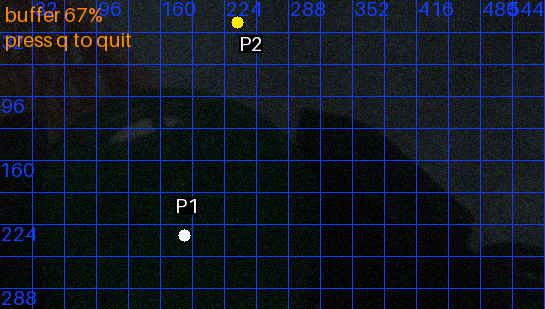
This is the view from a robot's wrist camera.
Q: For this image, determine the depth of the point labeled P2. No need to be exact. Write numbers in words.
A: three hundred thirty-six millimetres
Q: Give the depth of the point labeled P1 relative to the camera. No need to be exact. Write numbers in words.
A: ninety-two millimetres
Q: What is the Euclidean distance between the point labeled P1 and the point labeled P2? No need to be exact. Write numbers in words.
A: two hundred fifty-six millimetres
